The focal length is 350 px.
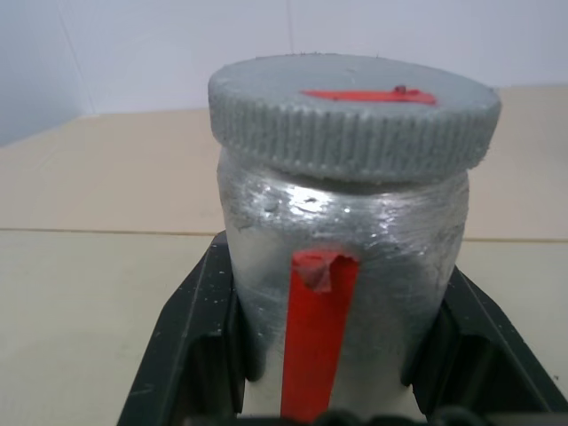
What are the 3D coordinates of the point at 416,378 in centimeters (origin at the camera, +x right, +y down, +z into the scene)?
(2.6, 3.3, 7.0)

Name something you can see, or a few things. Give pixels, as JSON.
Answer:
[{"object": "jar", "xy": [342, 256]}]

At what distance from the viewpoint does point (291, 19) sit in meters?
0.56

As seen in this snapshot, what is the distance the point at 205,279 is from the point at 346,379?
0.104 ft

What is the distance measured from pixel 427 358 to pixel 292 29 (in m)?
0.59

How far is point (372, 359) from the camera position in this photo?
0.199 ft

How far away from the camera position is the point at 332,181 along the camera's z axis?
5.3 cm

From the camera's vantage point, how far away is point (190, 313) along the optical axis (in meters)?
0.06

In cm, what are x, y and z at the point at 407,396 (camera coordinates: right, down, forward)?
(2.6, 3.8, 7.2)

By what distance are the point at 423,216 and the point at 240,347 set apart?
0.04m

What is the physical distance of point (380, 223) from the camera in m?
0.05

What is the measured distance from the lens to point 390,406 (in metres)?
0.07

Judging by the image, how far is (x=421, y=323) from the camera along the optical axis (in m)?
0.06

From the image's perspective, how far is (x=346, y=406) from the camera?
6.5 cm

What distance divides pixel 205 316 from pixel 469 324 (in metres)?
0.05
